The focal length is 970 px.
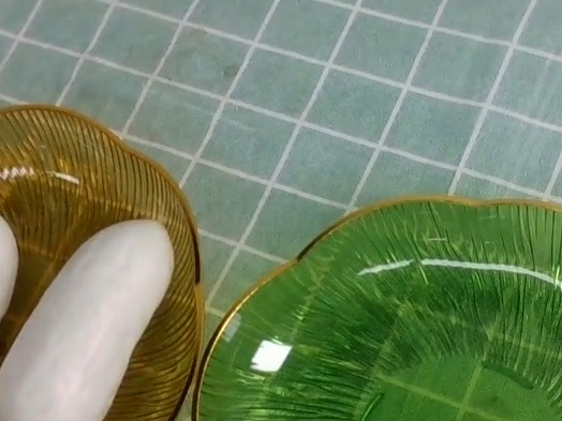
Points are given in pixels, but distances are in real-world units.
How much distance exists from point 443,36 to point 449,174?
86 mm

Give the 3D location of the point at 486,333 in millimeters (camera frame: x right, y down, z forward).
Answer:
(100, 60, 465)

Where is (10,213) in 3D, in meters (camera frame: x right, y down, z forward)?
(-0.147, 0.003, 0.552)

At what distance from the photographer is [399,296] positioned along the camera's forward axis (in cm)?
47.3

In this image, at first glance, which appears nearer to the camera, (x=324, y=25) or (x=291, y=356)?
(x=291, y=356)

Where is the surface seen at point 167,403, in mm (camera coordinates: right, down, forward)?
(-53, 91, 458)

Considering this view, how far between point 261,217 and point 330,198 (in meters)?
0.039

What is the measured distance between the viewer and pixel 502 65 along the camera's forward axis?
1.746ft

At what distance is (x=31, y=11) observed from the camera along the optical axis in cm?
62.4

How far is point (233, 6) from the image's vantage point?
0.591 m

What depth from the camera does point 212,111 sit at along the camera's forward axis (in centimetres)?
56.2

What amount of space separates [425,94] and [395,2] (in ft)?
0.213

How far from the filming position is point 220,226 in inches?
20.80

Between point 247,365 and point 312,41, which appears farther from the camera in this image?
point 312,41

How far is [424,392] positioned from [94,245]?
0.175 m

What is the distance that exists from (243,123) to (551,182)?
0.570 feet

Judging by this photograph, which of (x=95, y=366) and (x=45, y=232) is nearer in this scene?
(x=95, y=366)

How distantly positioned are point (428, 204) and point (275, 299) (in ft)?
0.284

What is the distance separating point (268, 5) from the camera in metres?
0.585

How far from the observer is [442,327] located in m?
0.472

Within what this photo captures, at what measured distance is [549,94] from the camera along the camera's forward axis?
0.518 m
